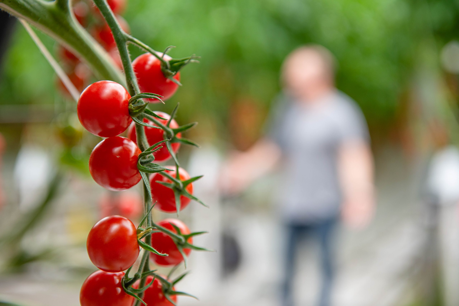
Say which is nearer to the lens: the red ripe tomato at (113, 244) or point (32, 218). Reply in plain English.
The red ripe tomato at (113, 244) is in front.

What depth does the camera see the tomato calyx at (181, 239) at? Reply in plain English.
Approximately 13.3 inches.

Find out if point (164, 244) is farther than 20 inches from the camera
no

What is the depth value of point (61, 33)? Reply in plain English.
Looks like 13.4 inches.

